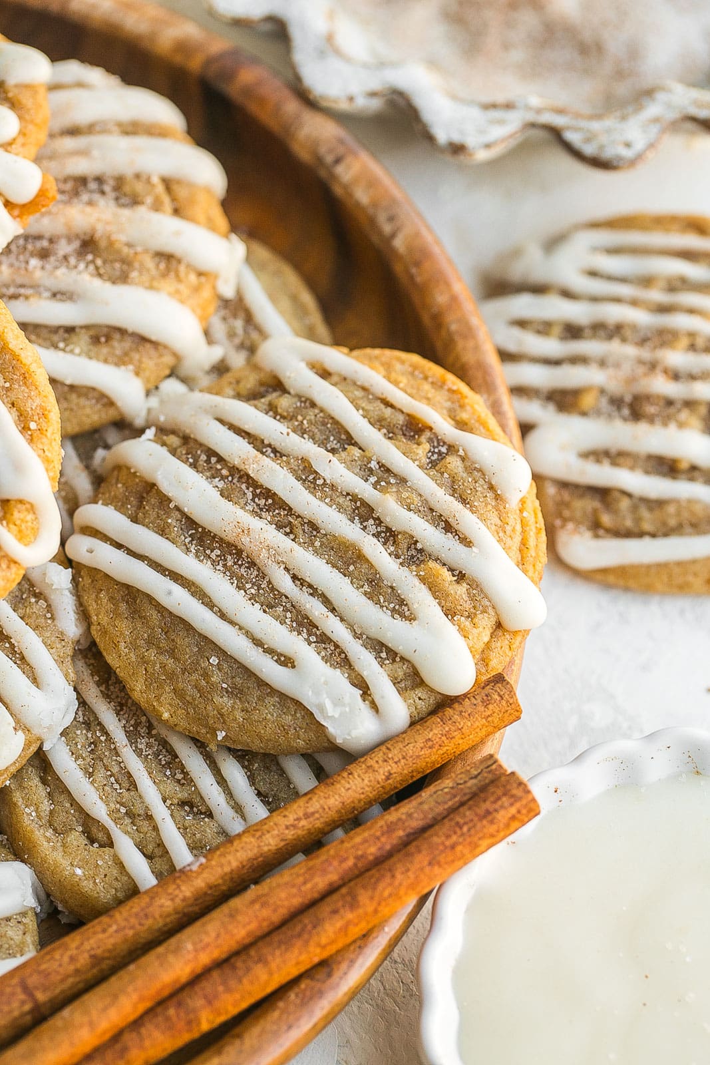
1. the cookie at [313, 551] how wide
Approximately 73 mm.
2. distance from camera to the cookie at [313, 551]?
Approximately 236 mm.
